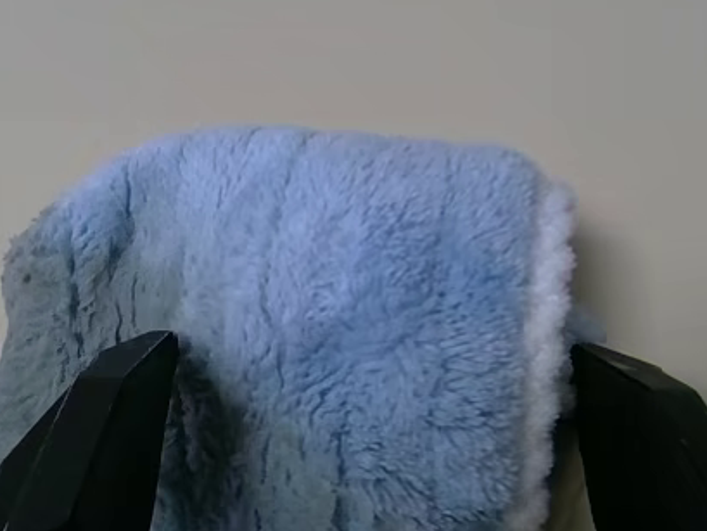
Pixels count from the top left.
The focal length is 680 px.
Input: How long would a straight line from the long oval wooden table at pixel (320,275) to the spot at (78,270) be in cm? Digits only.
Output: no long oval wooden table in this image
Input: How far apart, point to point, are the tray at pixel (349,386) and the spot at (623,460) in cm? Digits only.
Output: no tray in view
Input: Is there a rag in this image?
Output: yes
